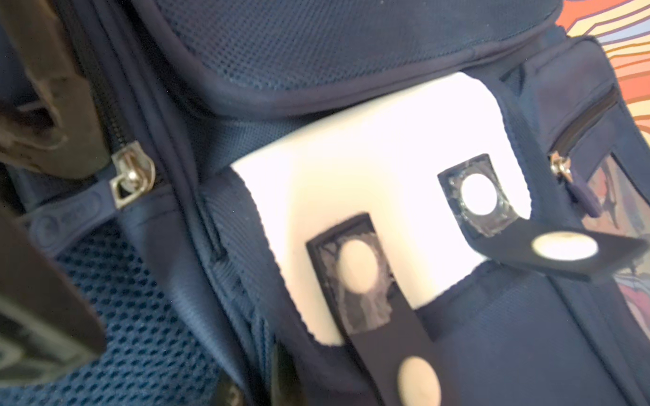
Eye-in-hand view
> Work out how far point [149, 167] is from the camera's viewpoint. Roughly is fine. Answer in a sentence.
It's about 8 centimetres away.
> How far away from the viewer does point [249, 242] sit? Roughly is fine. Answer in a sentence.
Point [249, 242] sits about 9 centimetres away.
> whether point [230, 326] is farther from the viewer than point [462, 224]
No
> Depth estimate for point [144, 224], please. Roughly is fine. Tell me briefly.
8 centimetres or so.
> Of point [587, 245] and point [283, 166], which sits deeper in the scene? Answer in a sentence.
The more distant is point [587, 245].
